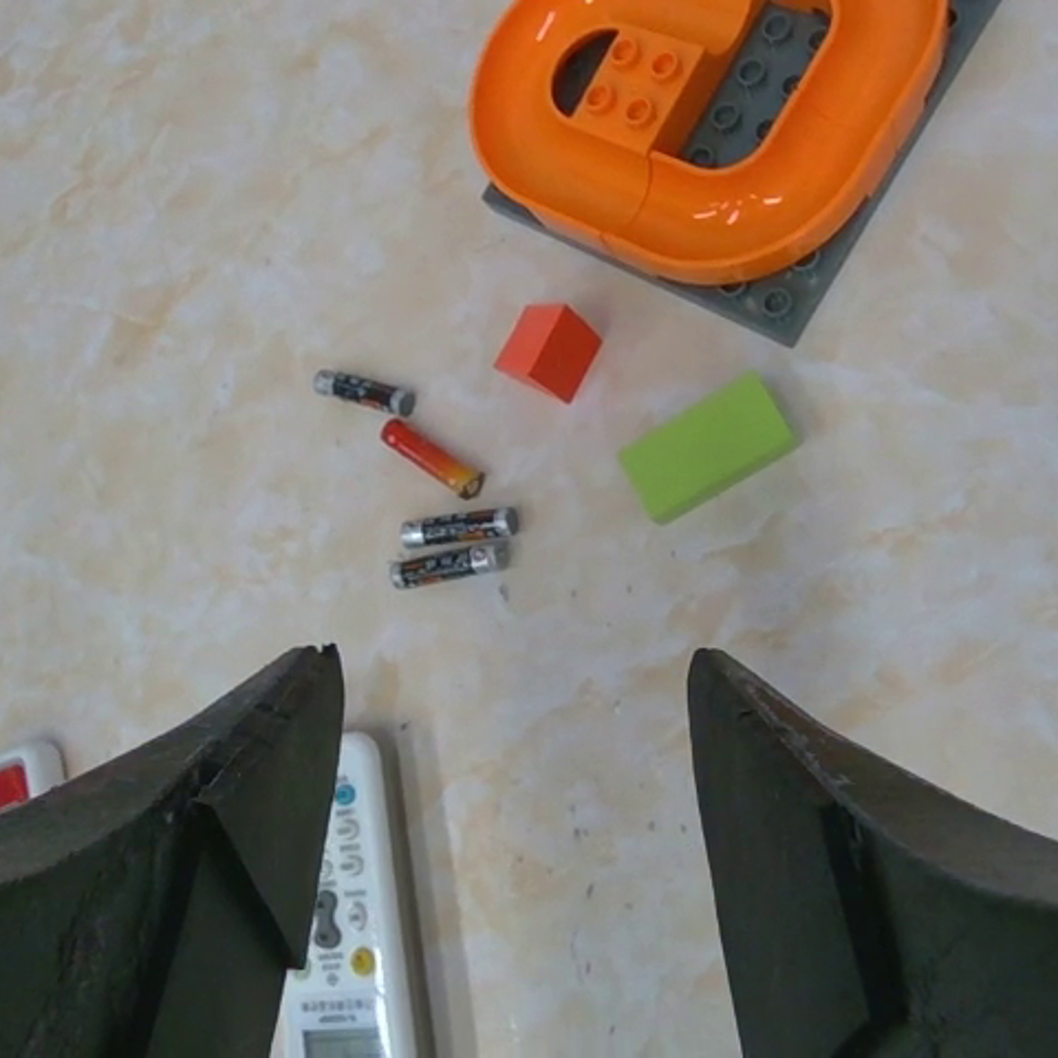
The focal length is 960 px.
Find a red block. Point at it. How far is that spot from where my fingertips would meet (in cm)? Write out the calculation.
Where the fingertips would meet: at (506, 667), depth ≈ 14.9 cm
Red block: at (554, 342), depth ≈ 30.3 cm
Ahead = object depth − fingertip depth = 30.3 − 14.9 = 15.4 cm
Right of the fingertips ≈ 1.1 cm
Down from the fingertips ≈ -8.2 cm
Straight-line distance = √(ahead² + right² + down²) = √(15.4² + 1.1² + (-8.2)²) = 17.5 cm
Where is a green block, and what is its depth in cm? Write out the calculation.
Position in the image: (728, 435)
Opposite edges: (636, 490), (777, 407)
Apparent span = √((777 − 636)² + (490 − 407)²) = 164 px
True span ≈ 4.9 cm
Distance = focal length × true span ÷ apparent span = 960 × 4.9 ÷ 164 = 28.7 cm
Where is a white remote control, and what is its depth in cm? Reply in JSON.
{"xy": [353, 990], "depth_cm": 30.6}
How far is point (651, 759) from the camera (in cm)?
29.9
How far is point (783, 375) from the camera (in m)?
0.300
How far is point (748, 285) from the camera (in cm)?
29.9
